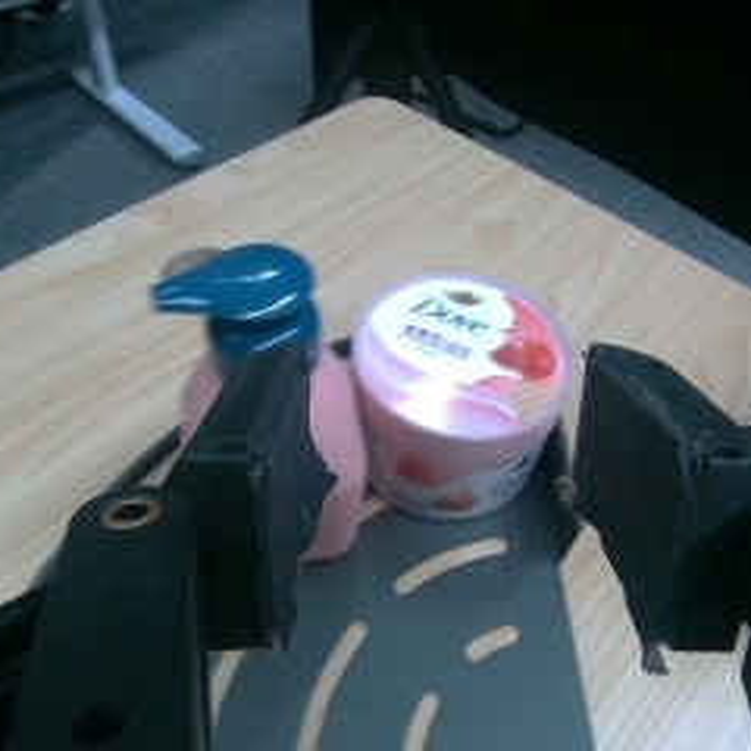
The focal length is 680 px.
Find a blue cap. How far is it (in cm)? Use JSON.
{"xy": [248, 289], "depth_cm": 20.1}
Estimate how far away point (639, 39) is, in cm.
100.2
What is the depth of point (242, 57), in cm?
190.2
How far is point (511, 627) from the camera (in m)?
0.291
